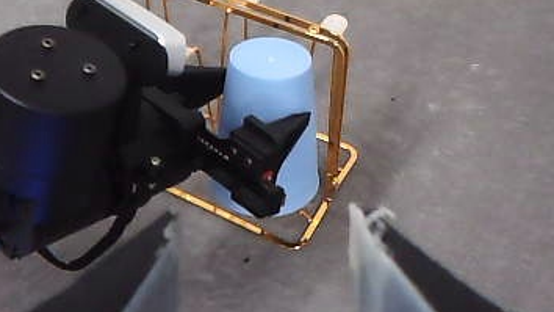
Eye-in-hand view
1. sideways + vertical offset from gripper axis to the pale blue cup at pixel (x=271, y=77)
0.2 inches left; 2.3 inches down
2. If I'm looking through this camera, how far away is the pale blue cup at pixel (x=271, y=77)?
15.0 inches
